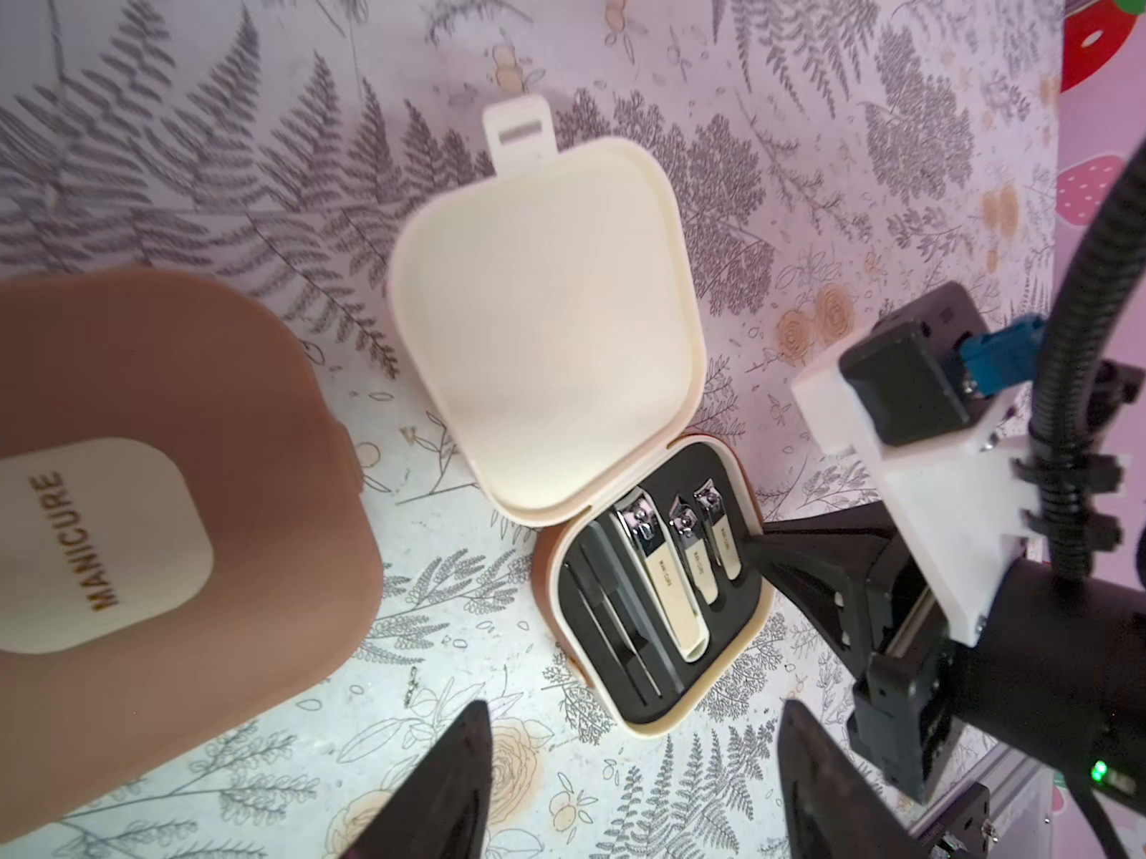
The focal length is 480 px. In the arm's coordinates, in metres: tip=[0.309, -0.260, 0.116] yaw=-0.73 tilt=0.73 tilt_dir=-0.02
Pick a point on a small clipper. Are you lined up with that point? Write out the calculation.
Small clipper: at (708, 496)
Where the gripper would land if lowered vertically: (490, 587)
Gap right in the picture: about 0.095 m
Gap up in the picture: about 0.026 m
Picture right, in the arm's axes = (cos(yaw), sin(yaw)) = (cos(-0.73), sin(-0.73)) = (0.745, -0.667)
Picture up, in the arm's axes = (-sin(yaw), cos(yaw)) = (0.667, 0.745)
Move = gap right * picture right + gap up * picture up = 0.095 * (0.745, -0.667) + 0.026 * (0.667, 0.745) = (0.088, -0.044) m
Goal = tip + move = (0.309, -0.260) + (0.088, -0.044) = (0.397, -0.304) m
Length of the move = sqrt(0.088^2 + (-0.044)^2) = 0.098 m
Lined up (within 0.02 m)? 0.098 >= 0.02, so no
